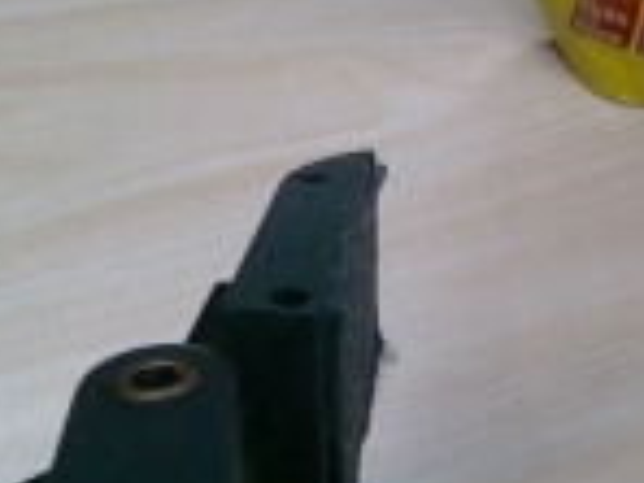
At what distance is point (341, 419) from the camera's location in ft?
0.279

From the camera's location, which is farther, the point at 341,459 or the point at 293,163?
the point at 293,163

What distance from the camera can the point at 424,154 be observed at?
0.733 ft

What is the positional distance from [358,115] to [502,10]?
0.061m

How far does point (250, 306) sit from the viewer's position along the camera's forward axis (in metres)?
0.081

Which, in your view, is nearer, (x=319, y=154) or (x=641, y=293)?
(x=641, y=293)

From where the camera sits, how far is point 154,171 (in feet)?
0.711

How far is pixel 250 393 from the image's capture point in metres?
0.082

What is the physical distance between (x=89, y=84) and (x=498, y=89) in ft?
0.326

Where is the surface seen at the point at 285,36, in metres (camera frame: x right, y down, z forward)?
(-0.009, -0.053, 0.249)

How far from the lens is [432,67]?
0.799ft

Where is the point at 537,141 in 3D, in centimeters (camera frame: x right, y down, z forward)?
(5.3, -2.5, 22.8)

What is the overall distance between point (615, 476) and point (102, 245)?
0.369 ft

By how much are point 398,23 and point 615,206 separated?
0.080m

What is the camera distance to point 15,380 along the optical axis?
18.3 cm

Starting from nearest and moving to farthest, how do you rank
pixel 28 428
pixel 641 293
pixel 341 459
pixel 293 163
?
pixel 341 459, pixel 28 428, pixel 641 293, pixel 293 163

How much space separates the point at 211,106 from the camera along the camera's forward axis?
0.758 feet

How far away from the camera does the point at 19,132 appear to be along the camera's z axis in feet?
0.731

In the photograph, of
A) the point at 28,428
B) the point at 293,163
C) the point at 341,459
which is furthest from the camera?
the point at 293,163

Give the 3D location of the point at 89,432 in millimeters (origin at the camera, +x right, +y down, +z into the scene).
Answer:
(-16, 14, 71)
